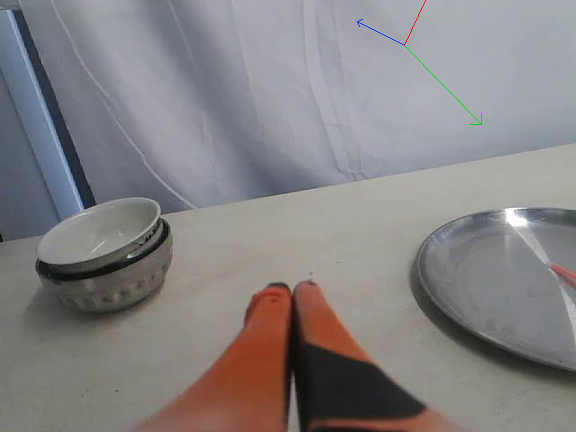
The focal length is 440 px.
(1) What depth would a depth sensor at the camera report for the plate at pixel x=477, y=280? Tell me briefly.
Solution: Looks like 17.4 inches.
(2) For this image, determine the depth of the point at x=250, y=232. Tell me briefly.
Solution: Around 23.8 inches.
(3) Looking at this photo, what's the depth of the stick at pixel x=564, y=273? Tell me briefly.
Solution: Estimated at 17.2 inches.
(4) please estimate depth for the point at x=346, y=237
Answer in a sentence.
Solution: The camera is 22.0 inches from the point at x=346, y=237.
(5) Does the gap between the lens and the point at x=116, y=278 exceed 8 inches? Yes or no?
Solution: Yes.
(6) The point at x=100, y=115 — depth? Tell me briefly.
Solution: Roughly 27.3 inches.
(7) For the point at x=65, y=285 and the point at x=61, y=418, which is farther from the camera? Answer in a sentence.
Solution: I'd go with the point at x=65, y=285.
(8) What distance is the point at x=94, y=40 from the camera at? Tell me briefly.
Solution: Around 25.5 inches.
